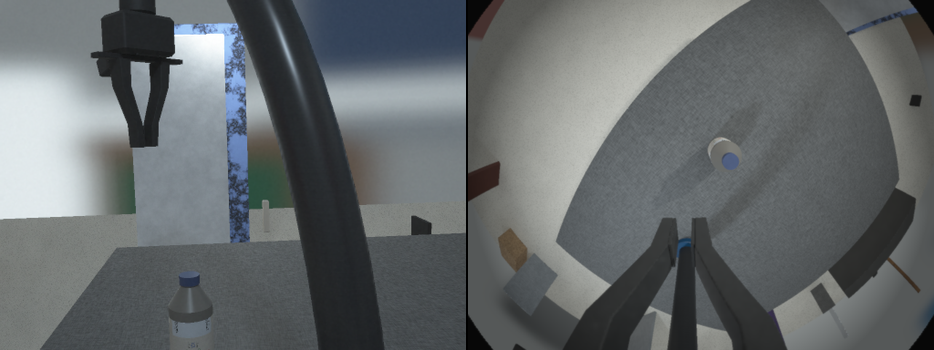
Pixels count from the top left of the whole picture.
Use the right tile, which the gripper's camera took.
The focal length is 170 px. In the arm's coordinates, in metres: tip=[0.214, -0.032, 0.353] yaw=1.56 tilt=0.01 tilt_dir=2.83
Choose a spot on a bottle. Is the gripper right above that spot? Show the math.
Bottle: pixel (721, 151)
Where the gripper would land: (692, 151)
Gap right in the picture: about 0.057 m
Gap up in the picture: about 0.019 m
Picture right, in the arm's axes = (cos(yaw), sin(yaw)) = (cos(1.56), sin(1.56)) = (0.011, 1.000)
Picture up, in the arm's axes = (-sin(yaw), cos(yaw)) = (-1.000, 0.011)
Move = gap right * picture right + gap up * picture up = 0.057 * (0.011, 1.000) + 0.019 * (-1.000, 0.011) = (-0.018, 0.057) m
Target = tip + move = (0.214, -0.032) + (-0.018, 0.057) = (0.196, 0.025) m
Distance to move = sqrt((-0.018)^2 + 0.057^2) = 0.060 m
Lined up (within 0.02 m)? 0.060 >= 0.02, so no
